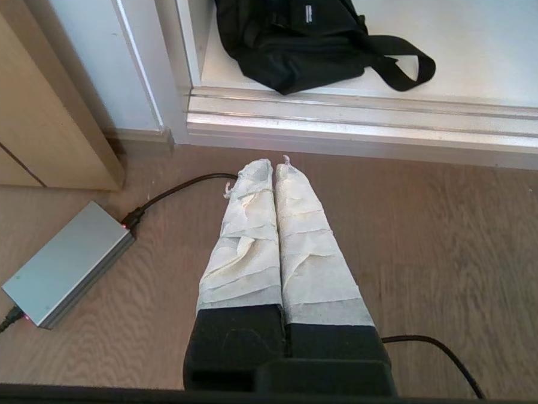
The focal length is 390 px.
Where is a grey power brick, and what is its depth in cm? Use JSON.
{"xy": [68, 264], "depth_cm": 68.5}
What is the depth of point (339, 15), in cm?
80.0
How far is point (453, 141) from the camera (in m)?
0.75
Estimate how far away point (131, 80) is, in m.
0.64
